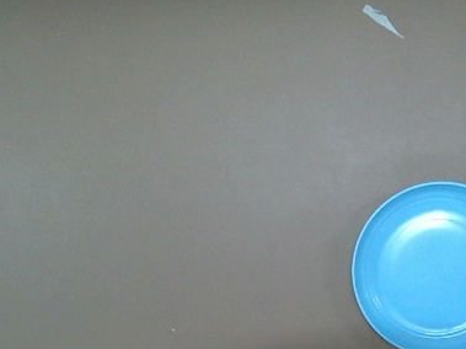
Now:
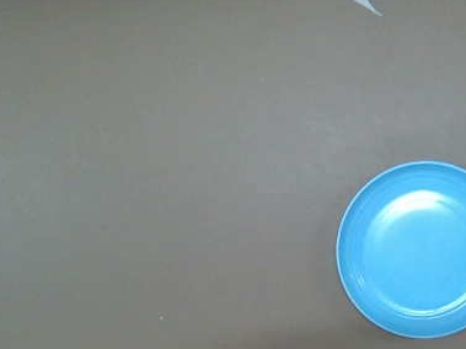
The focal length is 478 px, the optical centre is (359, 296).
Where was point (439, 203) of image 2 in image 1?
[456, 223]
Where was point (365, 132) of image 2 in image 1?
[384, 151]
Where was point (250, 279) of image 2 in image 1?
[264, 294]
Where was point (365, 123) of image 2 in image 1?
[384, 142]
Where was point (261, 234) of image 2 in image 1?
[277, 249]
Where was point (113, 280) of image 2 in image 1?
[127, 291]
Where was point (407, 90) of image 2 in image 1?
[427, 111]
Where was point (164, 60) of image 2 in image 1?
[186, 75]
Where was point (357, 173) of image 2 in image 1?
[374, 192]
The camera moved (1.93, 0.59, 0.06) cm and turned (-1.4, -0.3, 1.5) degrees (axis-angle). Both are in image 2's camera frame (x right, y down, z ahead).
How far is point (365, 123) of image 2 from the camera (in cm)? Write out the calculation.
Same point in image 1: (384, 142)
Lens distortion: small
With the camera's turn undone = (384, 142) rotated by (1.4, 0.3, -1.5) degrees = (382, 128)
Parallax in x = 382 − 365 = 17 px
Pixels from centre = 382 − 359 = 23 px
Depth = (focal length × move right − pixels from centre × move ahead) ÷ parallax = (478 × 1.93 − 23 × 0.06) ÷ 17 = (922.54 − 1.38) ÷ 17 = 921.16 ÷ 17 = 54.2 cm
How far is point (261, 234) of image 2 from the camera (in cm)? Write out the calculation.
Same point in image 1: (277, 249)
Lens distortion: small
With the camera's turn undone = (277, 249) rotated by (1.4, 0.3, -1.5) degrees = (278, 239)
Parallax in x = 278 − 261 = 17 px
Pixels from centre = 278 − 359 = -81 px
Depth = (focal length × move right − pixels from centre × move ahead) ÷ parallax = (478 × 1.93 − (-81) × 0.06) ÷ 17 = (922.54 − (-4.86)) ÷ 17 = 927.4 ÷ 17 = 54.6 cm
